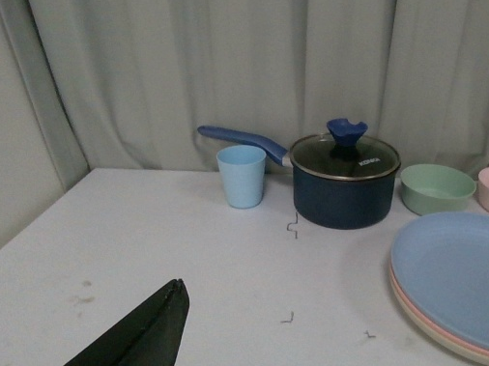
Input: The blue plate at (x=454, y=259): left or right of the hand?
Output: right
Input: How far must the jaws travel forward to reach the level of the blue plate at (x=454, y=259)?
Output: 0.316 m
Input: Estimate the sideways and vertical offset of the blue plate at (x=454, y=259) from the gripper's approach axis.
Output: right 0.190 m, down 0.243 m
